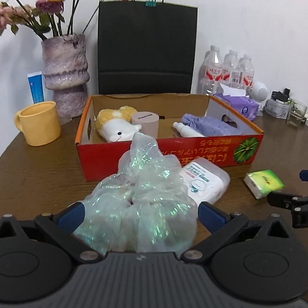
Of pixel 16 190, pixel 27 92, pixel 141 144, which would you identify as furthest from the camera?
pixel 27 92

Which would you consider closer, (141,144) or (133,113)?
(141,144)

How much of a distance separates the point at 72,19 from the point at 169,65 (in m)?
0.278

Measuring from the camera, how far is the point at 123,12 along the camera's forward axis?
0.329 meters

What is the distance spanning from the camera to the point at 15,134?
0.549 metres

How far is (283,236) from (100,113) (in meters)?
0.353

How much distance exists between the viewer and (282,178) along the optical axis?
30.2 centimetres

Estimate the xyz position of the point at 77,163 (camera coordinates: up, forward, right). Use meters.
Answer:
(-0.016, 0.302, -0.138)

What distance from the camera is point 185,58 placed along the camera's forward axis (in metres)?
0.419

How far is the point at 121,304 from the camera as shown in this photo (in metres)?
0.035

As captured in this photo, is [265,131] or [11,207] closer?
[11,207]

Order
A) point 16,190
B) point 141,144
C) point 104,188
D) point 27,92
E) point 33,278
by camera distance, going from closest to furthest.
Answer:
1. point 33,278
2. point 104,188
3. point 141,144
4. point 16,190
5. point 27,92

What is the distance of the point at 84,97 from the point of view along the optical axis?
18.86 inches

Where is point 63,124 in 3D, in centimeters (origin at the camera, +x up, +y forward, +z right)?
(8.1, 43.2, -24.1)

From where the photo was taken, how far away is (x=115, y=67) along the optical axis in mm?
405

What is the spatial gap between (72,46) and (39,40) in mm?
188

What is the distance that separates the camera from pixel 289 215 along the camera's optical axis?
22.1cm

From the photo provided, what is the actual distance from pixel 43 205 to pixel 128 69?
0.365 m

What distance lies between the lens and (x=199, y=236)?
197 millimetres

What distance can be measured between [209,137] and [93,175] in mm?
184

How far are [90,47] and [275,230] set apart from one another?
1.923 feet

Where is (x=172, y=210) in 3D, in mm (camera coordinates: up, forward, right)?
(-46, 142, 15)
